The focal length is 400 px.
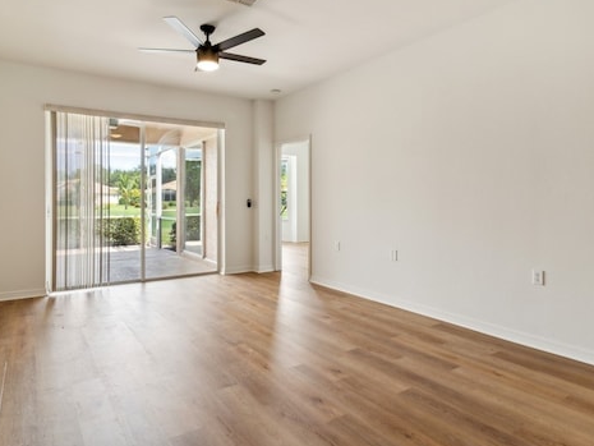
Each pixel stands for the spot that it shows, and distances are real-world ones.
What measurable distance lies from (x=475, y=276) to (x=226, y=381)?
2474 mm

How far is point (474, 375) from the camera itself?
2856 millimetres

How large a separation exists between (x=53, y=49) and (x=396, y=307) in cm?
469

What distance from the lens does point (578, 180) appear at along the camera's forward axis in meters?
3.13

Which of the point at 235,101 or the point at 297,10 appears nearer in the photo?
the point at 297,10

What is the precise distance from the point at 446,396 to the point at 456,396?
6 centimetres

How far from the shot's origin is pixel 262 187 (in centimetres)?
654

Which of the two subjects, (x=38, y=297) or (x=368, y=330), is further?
(x=38, y=297)

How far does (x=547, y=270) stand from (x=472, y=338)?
0.83 metres

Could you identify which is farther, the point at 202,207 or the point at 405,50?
the point at 202,207

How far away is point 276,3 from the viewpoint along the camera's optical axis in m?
3.29

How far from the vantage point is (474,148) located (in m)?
3.77

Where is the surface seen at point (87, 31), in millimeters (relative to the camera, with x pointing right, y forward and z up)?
(-2033, 3681, 1856)

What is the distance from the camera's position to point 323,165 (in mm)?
5497

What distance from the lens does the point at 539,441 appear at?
2.10 metres

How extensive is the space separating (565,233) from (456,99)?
1.53m

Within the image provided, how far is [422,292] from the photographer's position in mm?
4278

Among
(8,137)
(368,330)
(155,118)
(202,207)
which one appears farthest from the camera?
(202,207)

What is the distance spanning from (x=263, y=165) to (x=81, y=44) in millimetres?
3189

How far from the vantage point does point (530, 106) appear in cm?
337

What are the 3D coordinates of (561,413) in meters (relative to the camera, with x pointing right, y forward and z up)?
(1.48, 2.38, -1.07)

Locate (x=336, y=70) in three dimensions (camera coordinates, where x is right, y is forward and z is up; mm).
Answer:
(490, 5076, 1934)

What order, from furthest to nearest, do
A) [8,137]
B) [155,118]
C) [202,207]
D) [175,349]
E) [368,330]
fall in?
1. [202,207]
2. [155,118]
3. [8,137]
4. [368,330]
5. [175,349]
